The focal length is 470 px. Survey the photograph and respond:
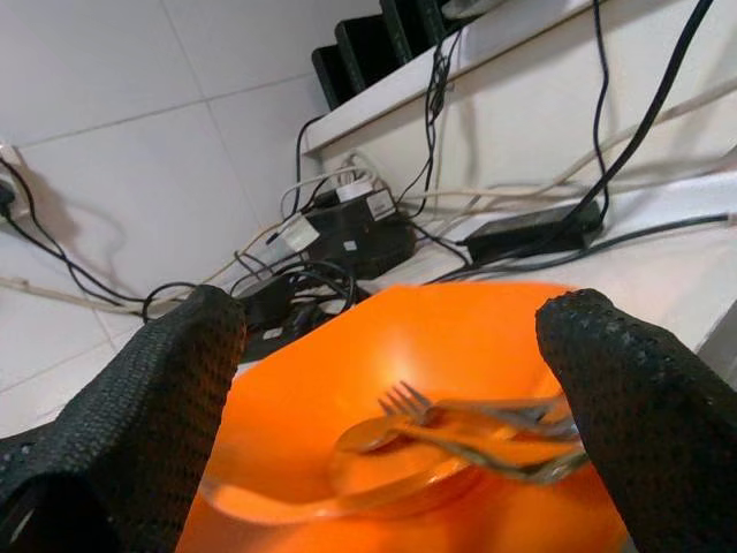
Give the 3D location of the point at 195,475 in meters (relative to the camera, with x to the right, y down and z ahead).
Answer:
(-0.028, 0.033, 0.074)

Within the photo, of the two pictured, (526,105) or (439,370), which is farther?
(526,105)

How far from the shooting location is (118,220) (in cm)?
66.9

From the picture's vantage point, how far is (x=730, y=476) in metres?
0.055

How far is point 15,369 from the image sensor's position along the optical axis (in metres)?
0.602

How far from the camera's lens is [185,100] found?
0.730 meters

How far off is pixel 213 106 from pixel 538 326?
767 mm

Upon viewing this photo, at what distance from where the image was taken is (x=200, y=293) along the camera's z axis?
91 millimetres

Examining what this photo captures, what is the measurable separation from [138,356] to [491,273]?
0.434m

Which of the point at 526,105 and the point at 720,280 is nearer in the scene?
the point at 720,280

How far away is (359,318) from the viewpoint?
1.053ft

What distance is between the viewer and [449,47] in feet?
1.626

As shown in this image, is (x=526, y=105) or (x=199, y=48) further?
(x=199, y=48)

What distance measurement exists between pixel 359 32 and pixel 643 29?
16.43 inches

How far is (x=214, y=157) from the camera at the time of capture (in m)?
0.751

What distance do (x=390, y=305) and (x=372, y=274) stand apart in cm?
31.2

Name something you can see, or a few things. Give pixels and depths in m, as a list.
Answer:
- fork (415,407): 0.268 m

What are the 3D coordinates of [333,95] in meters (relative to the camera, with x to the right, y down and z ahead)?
(-0.058, -0.295, 0.765)
